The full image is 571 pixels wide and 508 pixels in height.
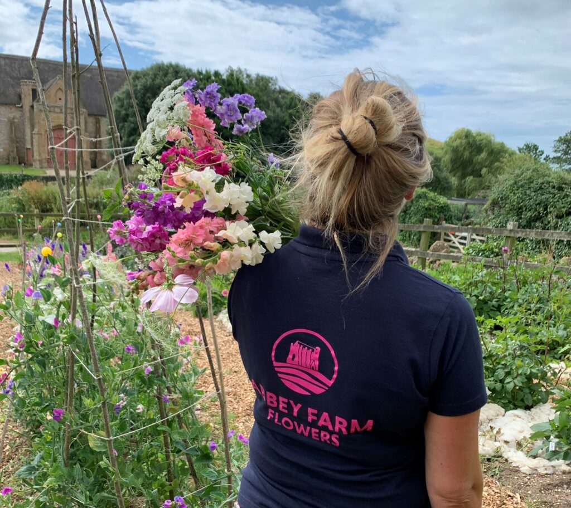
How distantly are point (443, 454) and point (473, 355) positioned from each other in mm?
210

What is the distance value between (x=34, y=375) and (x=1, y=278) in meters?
6.18

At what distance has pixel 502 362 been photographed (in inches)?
117

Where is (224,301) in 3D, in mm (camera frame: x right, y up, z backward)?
(-787, -613, -5859)

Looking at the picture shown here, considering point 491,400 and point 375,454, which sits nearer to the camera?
point 375,454

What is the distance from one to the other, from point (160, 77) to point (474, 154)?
24247 mm

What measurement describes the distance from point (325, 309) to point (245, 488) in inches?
20.4

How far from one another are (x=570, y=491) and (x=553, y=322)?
61.3 inches

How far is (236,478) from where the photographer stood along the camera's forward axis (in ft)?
5.54

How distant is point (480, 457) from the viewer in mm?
2586

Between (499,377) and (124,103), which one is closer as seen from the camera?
(499,377)

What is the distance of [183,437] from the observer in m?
1.75

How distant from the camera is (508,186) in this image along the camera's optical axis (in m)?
11.2

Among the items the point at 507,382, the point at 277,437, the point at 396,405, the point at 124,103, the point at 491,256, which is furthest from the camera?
the point at 124,103

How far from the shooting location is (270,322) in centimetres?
94

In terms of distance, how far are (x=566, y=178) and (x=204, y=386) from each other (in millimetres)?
9978

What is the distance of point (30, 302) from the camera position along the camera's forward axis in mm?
3061

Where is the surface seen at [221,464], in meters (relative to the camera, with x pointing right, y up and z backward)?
(-0.31, -1.00, -2.14)

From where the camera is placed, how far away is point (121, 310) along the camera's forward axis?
289 centimetres

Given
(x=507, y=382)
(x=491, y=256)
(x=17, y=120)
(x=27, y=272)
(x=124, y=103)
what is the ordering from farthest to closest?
1. (x=17, y=120)
2. (x=124, y=103)
3. (x=491, y=256)
4. (x=27, y=272)
5. (x=507, y=382)

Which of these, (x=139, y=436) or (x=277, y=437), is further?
(x=139, y=436)

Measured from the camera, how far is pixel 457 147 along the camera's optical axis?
3422 cm

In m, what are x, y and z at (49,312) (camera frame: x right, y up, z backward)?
(-1.22, -0.30, -2.34)
